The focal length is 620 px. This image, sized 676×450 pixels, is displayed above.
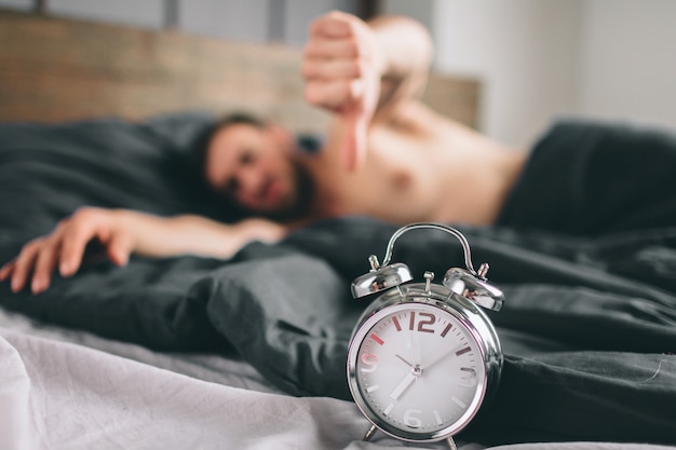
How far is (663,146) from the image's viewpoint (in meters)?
1.36

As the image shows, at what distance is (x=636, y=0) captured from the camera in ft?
8.82

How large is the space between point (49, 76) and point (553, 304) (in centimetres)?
147

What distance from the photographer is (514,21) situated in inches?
112

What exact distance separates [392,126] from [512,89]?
119 cm

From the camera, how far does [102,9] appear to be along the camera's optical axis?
199 centimetres

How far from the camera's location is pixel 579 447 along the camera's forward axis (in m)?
0.52

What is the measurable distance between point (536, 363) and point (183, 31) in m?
1.80

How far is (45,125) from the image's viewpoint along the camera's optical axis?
1515 millimetres

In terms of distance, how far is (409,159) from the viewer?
1779 mm

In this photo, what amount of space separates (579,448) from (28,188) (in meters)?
1.20

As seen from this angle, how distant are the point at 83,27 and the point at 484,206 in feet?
3.94

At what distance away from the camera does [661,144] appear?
4.48 ft

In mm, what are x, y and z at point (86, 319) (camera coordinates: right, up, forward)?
(-334, -127, 829)

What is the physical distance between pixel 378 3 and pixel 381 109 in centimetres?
117

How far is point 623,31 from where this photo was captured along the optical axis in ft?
9.08

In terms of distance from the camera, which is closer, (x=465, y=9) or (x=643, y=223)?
(x=643, y=223)

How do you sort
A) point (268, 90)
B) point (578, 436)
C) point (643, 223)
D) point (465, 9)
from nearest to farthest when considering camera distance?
point (578, 436)
point (643, 223)
point (268, 90)
point (465, 9)

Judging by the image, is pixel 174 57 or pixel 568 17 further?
pixel 568 17

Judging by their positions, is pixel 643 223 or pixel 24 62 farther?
pixel 24 62

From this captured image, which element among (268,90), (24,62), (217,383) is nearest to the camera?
(217,383)

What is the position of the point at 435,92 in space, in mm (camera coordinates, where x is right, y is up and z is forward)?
(383, 520, 2439)

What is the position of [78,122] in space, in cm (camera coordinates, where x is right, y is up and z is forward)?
(-66, 26, 157)
